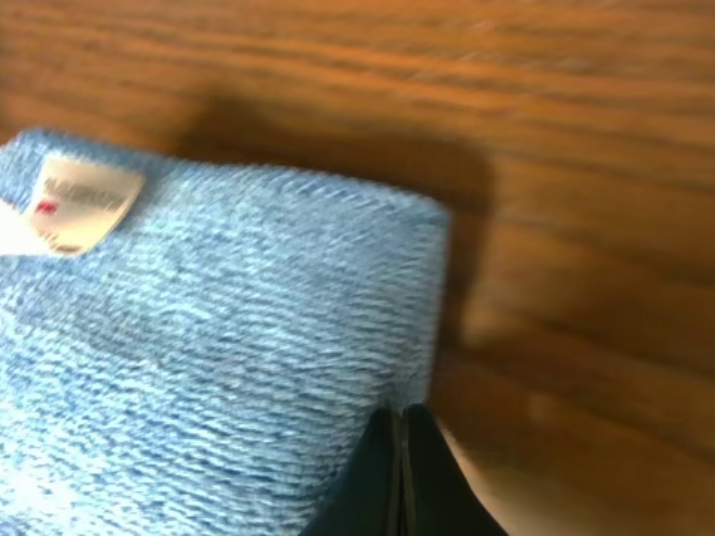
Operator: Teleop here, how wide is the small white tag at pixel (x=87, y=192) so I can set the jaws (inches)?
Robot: Approximately 0.7 in
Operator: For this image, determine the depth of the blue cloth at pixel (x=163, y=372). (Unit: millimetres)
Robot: Approximately 86 mm
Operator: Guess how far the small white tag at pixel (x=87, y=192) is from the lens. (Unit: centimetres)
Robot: Approximately 9.6 cm
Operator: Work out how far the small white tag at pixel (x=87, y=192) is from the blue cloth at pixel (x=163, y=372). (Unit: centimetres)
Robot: Approximately 4.0 cm
